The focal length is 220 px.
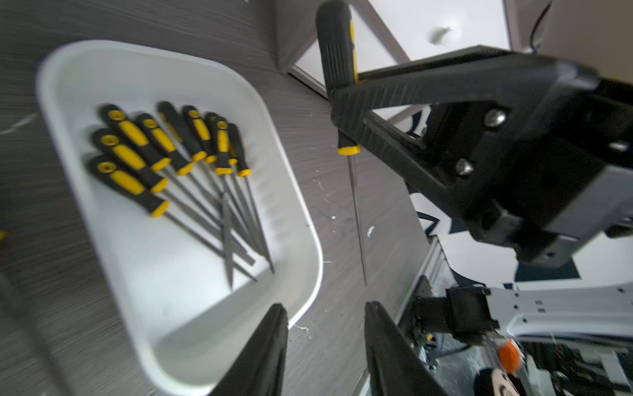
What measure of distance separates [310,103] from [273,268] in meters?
0.311

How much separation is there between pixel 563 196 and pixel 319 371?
0.994 feet

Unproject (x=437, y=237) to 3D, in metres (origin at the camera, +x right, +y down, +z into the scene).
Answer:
(0.379, 0.146, 0.731)

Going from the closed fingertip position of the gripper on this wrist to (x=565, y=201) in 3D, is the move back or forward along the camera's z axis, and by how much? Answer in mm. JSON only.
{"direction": "back", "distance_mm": 22}

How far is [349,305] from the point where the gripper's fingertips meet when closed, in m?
0.285

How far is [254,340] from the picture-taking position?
7.0 centimetres

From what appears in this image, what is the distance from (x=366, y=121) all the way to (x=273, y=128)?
0.562 ft

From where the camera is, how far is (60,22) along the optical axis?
7.62 inches

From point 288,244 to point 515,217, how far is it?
22.0 cm

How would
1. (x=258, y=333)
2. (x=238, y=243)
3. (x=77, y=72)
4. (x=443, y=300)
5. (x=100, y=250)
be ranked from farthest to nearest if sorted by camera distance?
1. (x=443, y=300)
2. (x=238, y=243)
3. (x=77, y=72)
4. (x=100, y=250)
5. (x=258, y=333)

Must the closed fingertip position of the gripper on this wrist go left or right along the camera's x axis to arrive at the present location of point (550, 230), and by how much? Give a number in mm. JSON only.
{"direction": "right", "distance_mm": 80}

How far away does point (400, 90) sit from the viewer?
0.086 meters

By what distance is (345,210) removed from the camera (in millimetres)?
422

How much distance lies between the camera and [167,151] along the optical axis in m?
0.205

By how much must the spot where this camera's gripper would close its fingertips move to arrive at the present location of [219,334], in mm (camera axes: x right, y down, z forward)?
(-92, 69, 101)

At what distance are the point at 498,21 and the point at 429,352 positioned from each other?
23.19 inches

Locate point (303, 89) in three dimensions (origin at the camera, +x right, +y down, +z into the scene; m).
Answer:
(-0.038, -0.189, 0.440)

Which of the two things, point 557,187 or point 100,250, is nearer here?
point 557,187

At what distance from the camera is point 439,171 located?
0.105 m

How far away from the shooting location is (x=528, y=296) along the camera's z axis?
346 millimetres

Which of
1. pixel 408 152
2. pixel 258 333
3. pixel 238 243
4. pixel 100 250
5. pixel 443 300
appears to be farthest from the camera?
pixel 443 300

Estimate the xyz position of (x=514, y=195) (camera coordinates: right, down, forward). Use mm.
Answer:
(77, 2, 89)

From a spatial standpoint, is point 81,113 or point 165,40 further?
point 165,40

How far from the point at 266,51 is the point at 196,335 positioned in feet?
1.319

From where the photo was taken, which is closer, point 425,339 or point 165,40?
point 165,40

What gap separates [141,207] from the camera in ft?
0.620

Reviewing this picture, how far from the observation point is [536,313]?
33.2 centimetres
